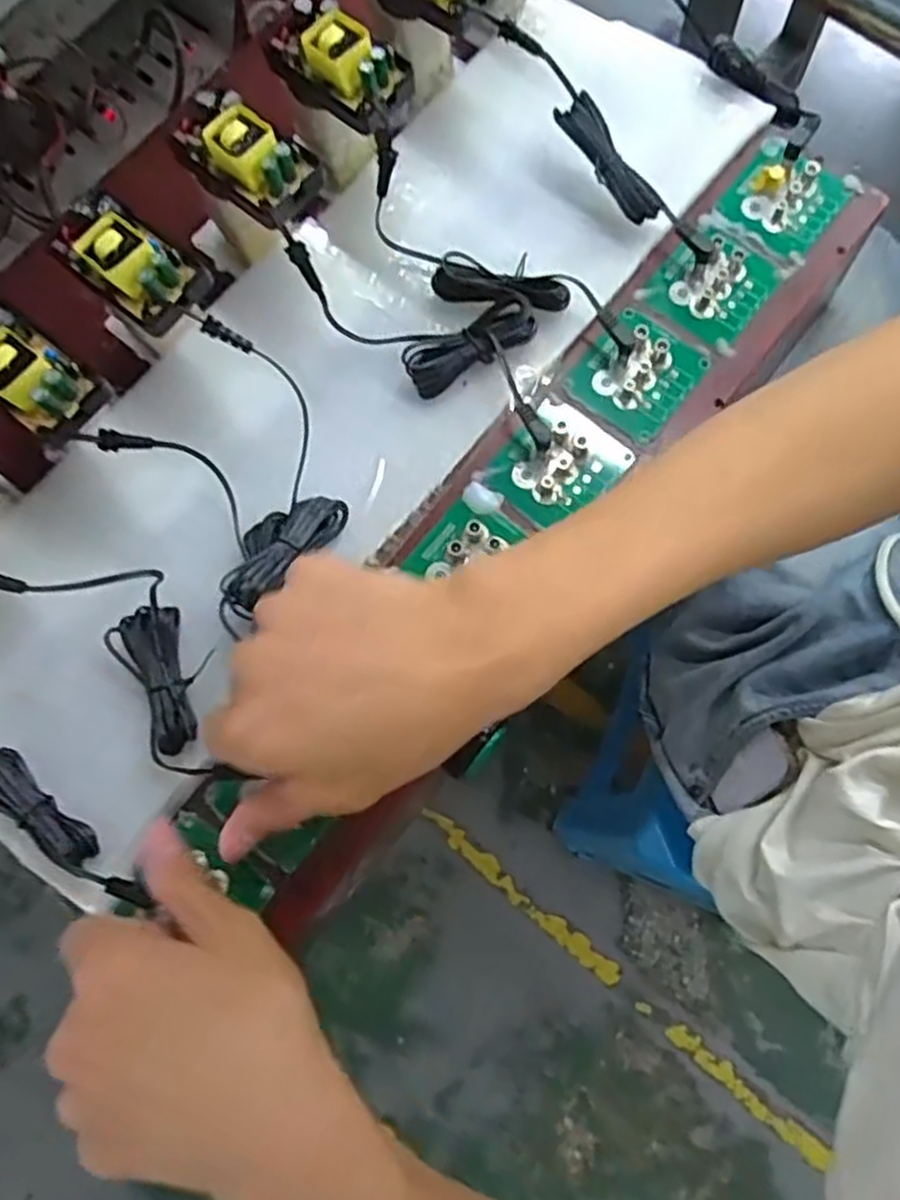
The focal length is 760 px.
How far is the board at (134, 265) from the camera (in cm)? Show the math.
Endpoints: (81, 202), (205, 309)
Physical span ≈ 7.8 cm
Span in pixels = √((205 − 81)² + (309 − 202)²) = 164 px
Depth = focal length × physical span ÷ span in pixels = 760 × 7.8 ÷ 164 = 36.1 cm
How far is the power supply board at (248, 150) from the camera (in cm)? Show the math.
Endpoints: (184, 114), (309, 207)
Physical span ≈ 7.8 cm
Span in pixels = √((309 − 184)² + (207 − 114)²) = 156 px
Depth = focal length × physical span ÷ span in pixels = 760 × 7.8 ÷ 156 = 38.0 cm
